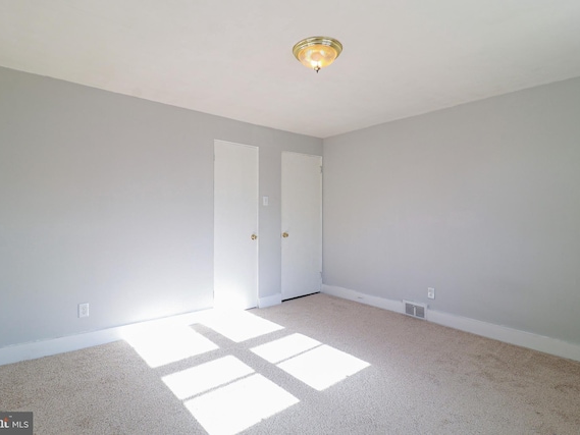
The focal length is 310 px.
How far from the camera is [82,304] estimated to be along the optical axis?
2929 millimetres

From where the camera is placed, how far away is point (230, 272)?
4.02 meters

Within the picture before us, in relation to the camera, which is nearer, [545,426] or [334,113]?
[545,426]

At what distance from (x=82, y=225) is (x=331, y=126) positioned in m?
3.22

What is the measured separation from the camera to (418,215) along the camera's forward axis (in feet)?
12.7

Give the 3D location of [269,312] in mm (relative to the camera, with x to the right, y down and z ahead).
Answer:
(-267, 1239, 4077)

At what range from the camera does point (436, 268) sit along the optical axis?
145 inches

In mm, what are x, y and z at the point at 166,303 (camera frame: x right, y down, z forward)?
(-1370, 951, 3456)

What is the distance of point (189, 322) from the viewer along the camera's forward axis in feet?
11.8

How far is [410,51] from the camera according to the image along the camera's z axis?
2.32 m

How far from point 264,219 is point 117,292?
1986 millimetres

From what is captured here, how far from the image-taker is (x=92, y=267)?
2983 millimetres

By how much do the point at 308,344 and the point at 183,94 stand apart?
2789mm

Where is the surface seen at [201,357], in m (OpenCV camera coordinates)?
(-0.79, 1.24, 2.78)

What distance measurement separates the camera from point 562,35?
2115 mm

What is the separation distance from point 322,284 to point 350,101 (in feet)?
9.53

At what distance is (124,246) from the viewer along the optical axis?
318 cm

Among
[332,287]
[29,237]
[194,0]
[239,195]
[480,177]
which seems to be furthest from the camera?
[332,287]

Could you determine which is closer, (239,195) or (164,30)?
(164,30)

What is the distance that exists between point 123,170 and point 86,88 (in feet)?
2.68

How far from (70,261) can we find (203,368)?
1586mm

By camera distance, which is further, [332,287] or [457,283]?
[332,287]

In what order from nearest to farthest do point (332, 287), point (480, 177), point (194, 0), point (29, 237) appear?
1. point (194, 0)
2. point (29, 237)
3. point (480, 177)
4. point (332, 287)
